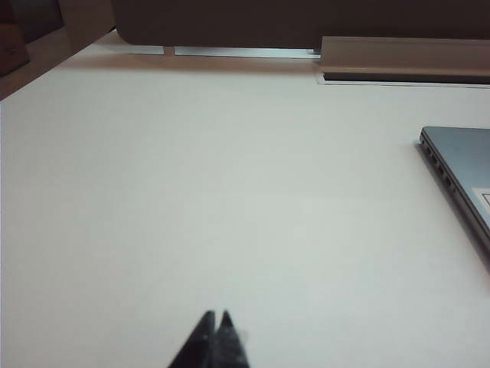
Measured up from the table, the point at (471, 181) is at 2.1 cm.
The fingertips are 13.0 cm off the table.
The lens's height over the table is 21.6 cm.
